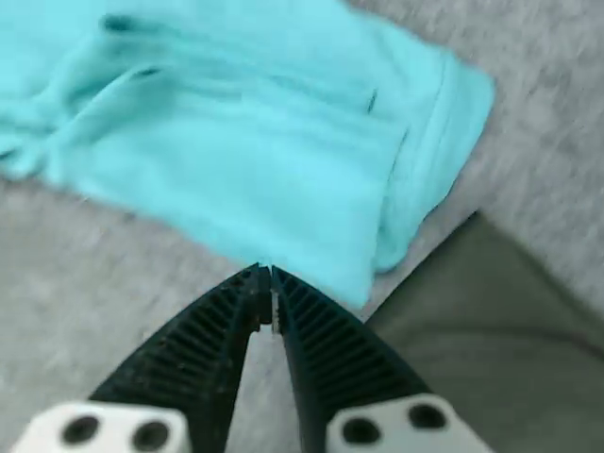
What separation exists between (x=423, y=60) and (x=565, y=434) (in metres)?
0.219

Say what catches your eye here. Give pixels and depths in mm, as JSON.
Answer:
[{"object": "teal shirt", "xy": [255, 160], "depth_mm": 178}, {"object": "dark green shirt", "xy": [492, 320], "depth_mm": 206}]

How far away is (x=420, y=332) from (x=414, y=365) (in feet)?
0.058

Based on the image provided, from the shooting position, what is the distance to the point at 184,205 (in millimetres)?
187

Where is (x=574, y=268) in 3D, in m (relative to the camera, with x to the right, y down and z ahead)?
(0.140, 0.024, 0.218)

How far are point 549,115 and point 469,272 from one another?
0.255 feet

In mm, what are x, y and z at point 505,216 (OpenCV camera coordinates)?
(99, -2, 206)

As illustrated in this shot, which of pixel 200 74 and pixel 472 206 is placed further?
pixel 472 206

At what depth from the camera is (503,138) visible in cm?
19.3

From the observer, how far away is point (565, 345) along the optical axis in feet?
0.686

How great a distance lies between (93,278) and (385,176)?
143 millimetres

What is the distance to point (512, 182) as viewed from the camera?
0.656ft

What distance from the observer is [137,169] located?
0.183 meters

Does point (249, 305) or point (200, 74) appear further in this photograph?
point (200, 74)

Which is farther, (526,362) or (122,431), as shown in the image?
(526,362)

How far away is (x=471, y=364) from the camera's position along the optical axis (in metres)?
0.212

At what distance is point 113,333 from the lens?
0.703 feet

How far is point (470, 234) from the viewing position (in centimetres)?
19.8
